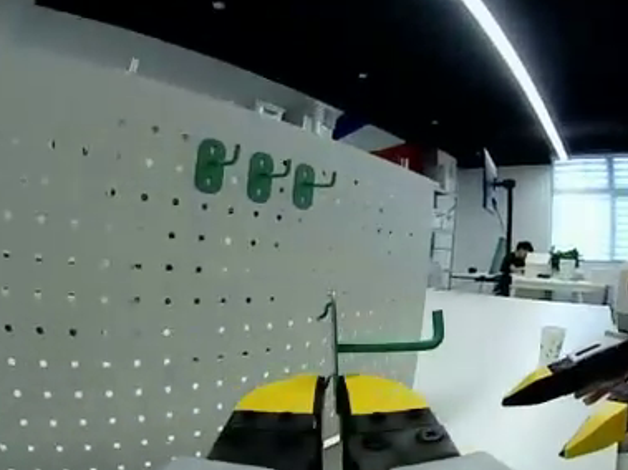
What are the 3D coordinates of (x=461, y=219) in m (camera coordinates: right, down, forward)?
(2.403, -0.233, 5.374)

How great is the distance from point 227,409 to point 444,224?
195.53 inches

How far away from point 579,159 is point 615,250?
5.601 feet

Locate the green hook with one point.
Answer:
(380,346)

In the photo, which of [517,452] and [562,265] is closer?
[517,452]

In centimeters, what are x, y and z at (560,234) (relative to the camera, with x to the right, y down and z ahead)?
(409.6, 6.0, 479.4)

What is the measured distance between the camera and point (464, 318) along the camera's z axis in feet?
4.041

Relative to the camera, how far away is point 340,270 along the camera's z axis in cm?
38.6

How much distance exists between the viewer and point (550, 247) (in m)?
4.842

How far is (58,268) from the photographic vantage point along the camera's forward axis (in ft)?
0.639

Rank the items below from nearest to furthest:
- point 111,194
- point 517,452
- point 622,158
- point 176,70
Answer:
point 111,194 < point 517,452 < point 176,70 < point 622,158

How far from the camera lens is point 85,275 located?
209 mm

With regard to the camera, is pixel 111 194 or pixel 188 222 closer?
pixel 111 194

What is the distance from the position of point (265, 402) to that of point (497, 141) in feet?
17.995

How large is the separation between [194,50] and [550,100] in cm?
396.4

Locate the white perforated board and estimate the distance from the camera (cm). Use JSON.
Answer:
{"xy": [121, 303], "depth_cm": 22.9}

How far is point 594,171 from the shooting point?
4481mm

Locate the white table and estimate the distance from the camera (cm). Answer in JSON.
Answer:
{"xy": [494, 361], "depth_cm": 71.9}

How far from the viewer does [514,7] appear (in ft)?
6.516

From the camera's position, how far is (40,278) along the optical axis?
185 mm
